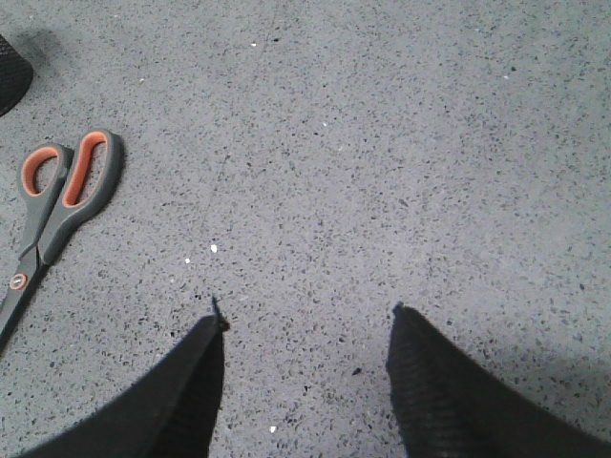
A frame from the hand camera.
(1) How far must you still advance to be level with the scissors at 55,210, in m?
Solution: 0.200 m
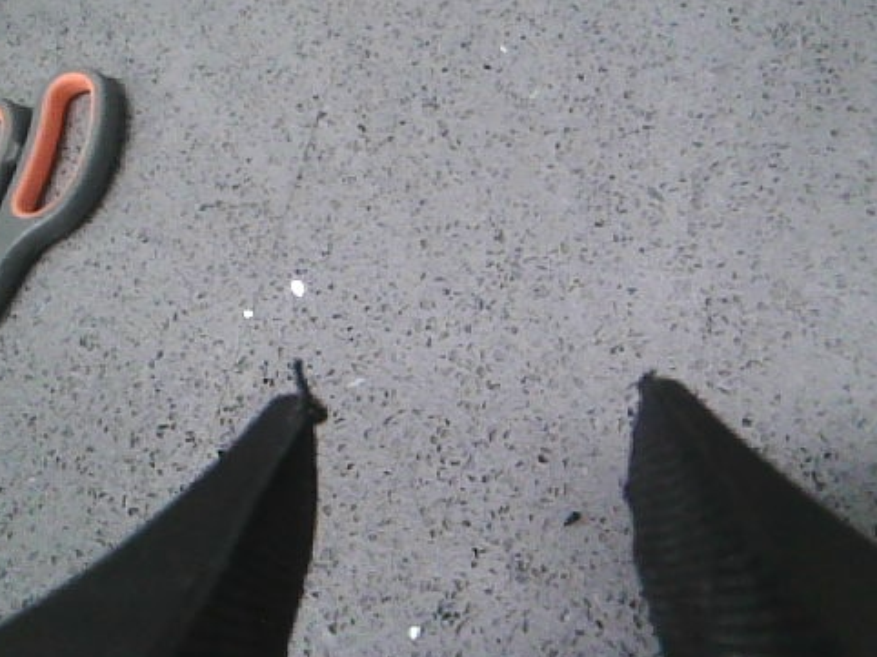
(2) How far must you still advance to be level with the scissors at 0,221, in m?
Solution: 0.199 m
